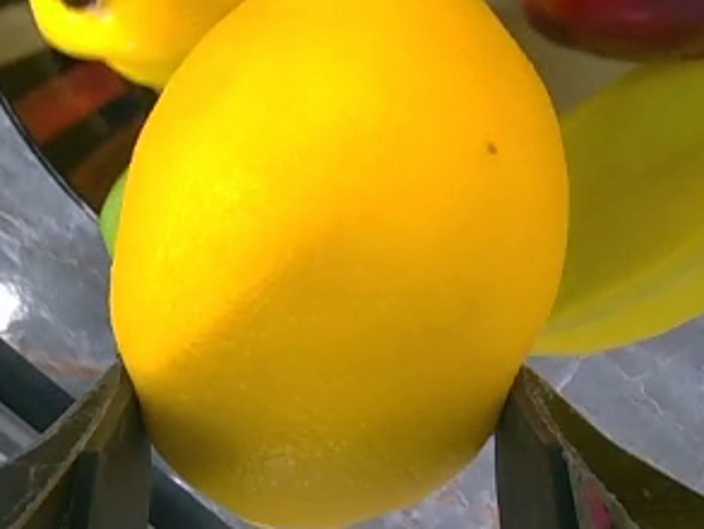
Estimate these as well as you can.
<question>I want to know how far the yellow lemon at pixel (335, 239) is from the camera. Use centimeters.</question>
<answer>I'd say 11.5 centimeters.</answer>
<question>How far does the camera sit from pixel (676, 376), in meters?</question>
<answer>It's roughly 0.293 meters from the lens.</answer>
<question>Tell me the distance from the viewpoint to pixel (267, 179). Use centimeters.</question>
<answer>That's 11.4 centimeters.</answer>
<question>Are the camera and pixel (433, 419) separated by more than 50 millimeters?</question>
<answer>yes</answer>
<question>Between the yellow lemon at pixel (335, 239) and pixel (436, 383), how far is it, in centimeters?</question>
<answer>Around 2.5 centimeters, point to point.</answer>
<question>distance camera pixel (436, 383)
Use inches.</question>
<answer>4.9 inches from the camera.</answer>
